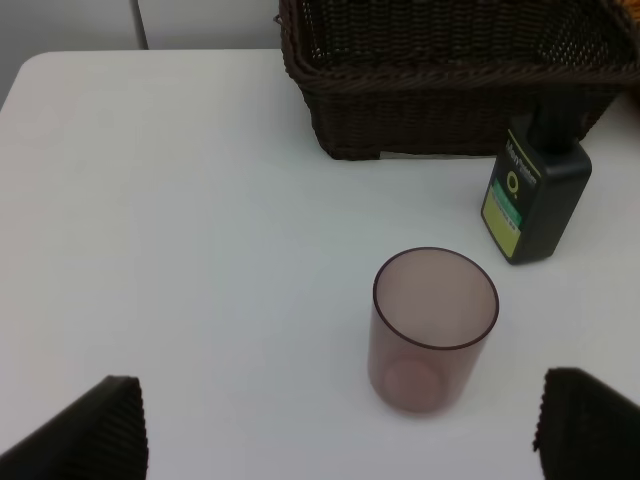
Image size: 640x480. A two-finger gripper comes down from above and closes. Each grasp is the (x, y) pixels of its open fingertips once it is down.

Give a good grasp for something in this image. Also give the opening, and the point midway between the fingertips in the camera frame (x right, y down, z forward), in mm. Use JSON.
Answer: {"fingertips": [[503, 104], [597, 169]], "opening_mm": 80, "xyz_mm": [146, -71, 401]}

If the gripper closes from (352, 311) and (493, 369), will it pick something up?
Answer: Yes

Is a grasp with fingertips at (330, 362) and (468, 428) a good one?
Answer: No

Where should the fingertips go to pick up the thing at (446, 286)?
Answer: [[353, 298], [506, 345]]

